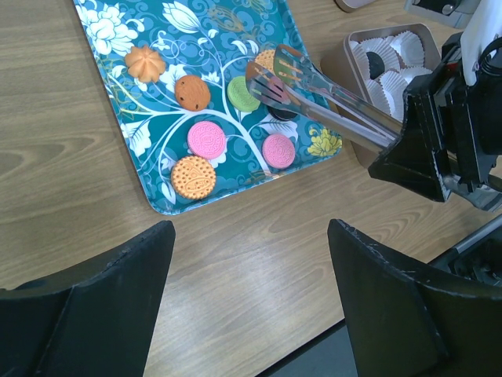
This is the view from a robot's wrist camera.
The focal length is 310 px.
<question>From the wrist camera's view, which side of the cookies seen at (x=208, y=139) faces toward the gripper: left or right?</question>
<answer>right</answer>
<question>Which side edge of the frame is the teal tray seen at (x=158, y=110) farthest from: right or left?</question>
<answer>right</answer>
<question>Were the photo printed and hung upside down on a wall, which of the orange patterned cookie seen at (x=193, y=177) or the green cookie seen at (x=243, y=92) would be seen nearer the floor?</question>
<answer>the green cookie</answer>
